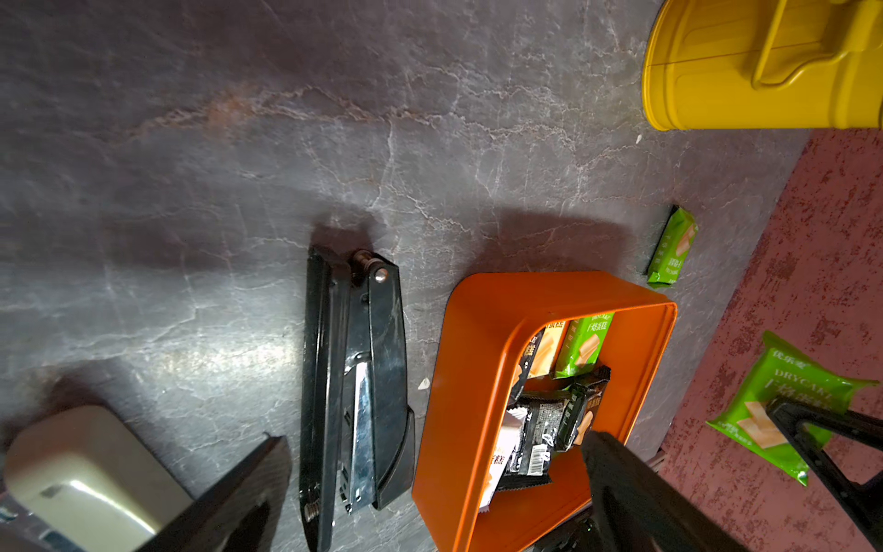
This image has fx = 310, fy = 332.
Does moving the green packet at x=786, y=374 to the image centre require decreasing its x-coordinate?
A: no
B: yes

B

Suppose the long black metal stapler got nudged directly away from the green packet at x=786, y=374. Would it move to the right or left in the image?
A: right
B: left

B

Sweeping your eyes across from the right edge, would the yellow pen bucket at x=746, y=64 be seen before or after the midpoint?
A: before
B: after

A

Would it be wrong to say the gripper is to the left of the long black metal stapler in the wrist camera image?
A: yes
B: no

A

